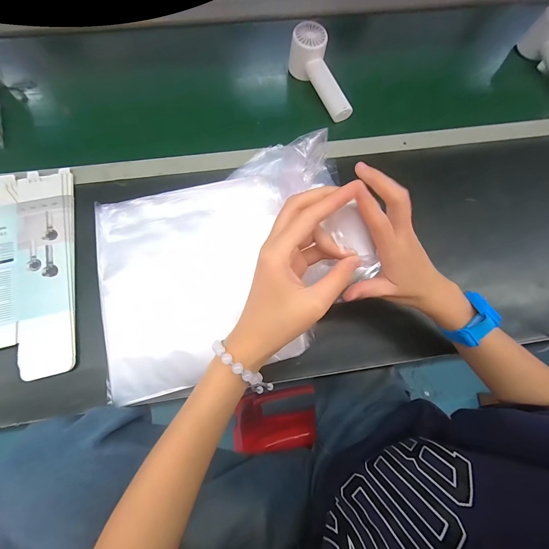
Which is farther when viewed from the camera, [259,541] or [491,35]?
[491,35]

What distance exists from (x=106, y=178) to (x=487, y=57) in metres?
1.048

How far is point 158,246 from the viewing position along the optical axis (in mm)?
348

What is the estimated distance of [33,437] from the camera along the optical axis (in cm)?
27.3

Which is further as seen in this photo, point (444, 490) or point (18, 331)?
point (18, 331)

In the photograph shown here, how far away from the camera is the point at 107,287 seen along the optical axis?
1.110 ft

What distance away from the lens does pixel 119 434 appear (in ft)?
0.951

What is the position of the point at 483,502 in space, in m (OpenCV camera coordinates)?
(0.167, 0.182, 0.221)

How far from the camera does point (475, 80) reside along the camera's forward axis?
82.4 centimetres

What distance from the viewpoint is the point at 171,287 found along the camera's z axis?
0.340m

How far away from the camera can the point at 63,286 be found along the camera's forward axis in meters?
0.352

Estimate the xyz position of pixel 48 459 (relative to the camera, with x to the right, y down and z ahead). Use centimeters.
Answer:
(-19.6, 16.1, 24.1)

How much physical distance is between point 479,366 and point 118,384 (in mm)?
419

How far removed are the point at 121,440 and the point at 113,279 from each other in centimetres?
17.8

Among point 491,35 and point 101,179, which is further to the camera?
point 491,35

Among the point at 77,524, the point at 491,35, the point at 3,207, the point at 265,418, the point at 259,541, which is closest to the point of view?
the point at 77,524

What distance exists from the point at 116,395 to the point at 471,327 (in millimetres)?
396

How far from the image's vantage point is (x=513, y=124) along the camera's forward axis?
0.448 meters

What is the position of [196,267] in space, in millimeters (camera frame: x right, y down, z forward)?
(-97, -9, 343)

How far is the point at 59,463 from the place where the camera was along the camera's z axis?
239 millimetres

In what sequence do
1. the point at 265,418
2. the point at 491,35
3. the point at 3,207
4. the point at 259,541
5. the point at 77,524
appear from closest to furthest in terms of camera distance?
1. the point at 77,524
2. the point at 259,541
3. the point at 3,207
4. the point at 265,418
5. the point at 491,35

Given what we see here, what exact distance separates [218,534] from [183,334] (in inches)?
8.12

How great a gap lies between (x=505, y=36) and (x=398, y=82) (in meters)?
0.326
